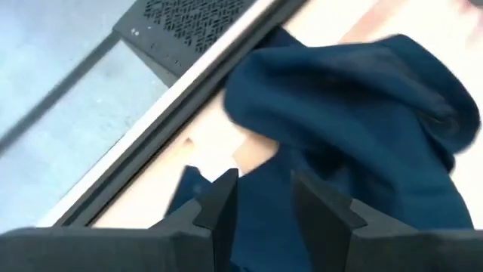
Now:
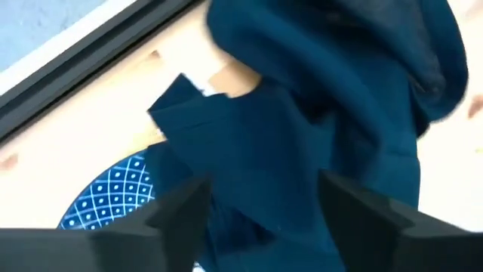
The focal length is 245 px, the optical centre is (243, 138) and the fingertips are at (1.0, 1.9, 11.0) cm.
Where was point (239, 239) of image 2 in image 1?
out of view
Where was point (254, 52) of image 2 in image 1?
[266, 124]
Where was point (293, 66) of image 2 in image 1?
[299, 130]
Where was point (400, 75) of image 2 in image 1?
[407, 116]
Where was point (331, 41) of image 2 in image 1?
[330, 101]
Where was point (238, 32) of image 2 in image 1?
[250, 111]
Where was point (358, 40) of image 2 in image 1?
[357, 93]
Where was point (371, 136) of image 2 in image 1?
[386, 181]
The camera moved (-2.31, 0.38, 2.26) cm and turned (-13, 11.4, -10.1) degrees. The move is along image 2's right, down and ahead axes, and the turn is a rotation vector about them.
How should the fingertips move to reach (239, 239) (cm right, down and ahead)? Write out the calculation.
In image 1: out of view, so can't triangulate
Estimated depth ≈ 16.7 cm
Right of the camera = (x - centre x) · depth / focal length = (239 - 243) · 16.7 / 245 = -0.3 cm
Down from the camera = (y - centre y) · depth / focal length = (239 - 138) · 16.7 / 245 = 6.9 cm
From the fingertips = (right, down, depth) - fingertips = (-0.3, 6.9, 16.7) - (1.0, 1.9, 11.0) = (-1.3, 5.0, 5.7) cm
Between the fingers? no
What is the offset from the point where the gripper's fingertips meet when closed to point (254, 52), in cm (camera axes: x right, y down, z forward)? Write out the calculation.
In image 1: (266, 124)
Lens distortion: small
Corrected for the turn = (266, 124) rotated by (13, -11.4, 10.1) degrees = (224, 67)
Parallax in x = 224 - 254 = -30 px
Pixels from centre = 224 - 243 = -19 px
Depth = (focal length · move right - pixels from centre · move ahead) / parallax = (245 · (-2.31) - (-19) · 2.26) / (-30) = (-565.95 - (-42.94)) / (-30) = -523.01 / (-30) = 17.4 cm
Right of the camera = (x - centre x) · depth / focal length = (254 - 243) · 17.4 / 245 = 0.8 cm
Down from the camera = (y - centre y) · depth / focal length = (52 - 138) · 17.4 / 245 = -6.1 cm
From the fingertips = (right, down, depth) - fingertips = (0.8, -6.1, 17.4) - (1.0, 1.9, 11.0) = (-0.2, -8.0, 6.4) cm
Between the fingers? no
